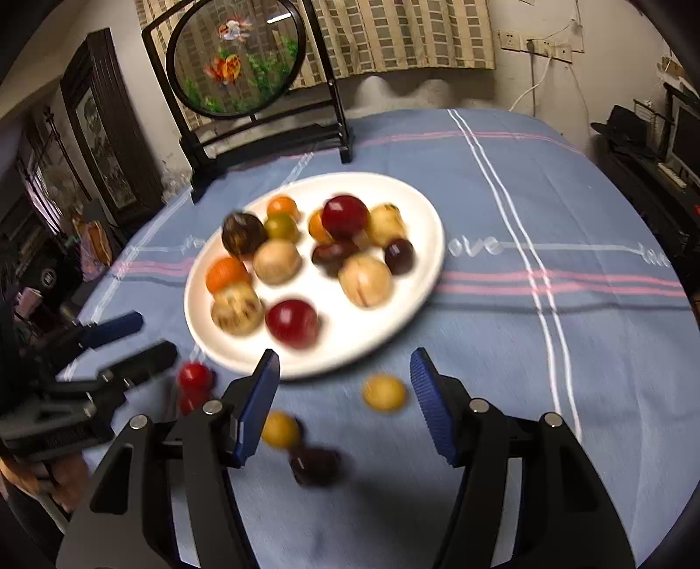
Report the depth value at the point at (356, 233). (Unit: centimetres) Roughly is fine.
22
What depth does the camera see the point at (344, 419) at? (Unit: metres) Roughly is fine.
0.16
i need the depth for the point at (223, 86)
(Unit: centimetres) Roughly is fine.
38
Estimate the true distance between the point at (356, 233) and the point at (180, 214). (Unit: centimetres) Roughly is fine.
44
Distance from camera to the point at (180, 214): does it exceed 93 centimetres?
no
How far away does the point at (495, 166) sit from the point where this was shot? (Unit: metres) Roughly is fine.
0.30
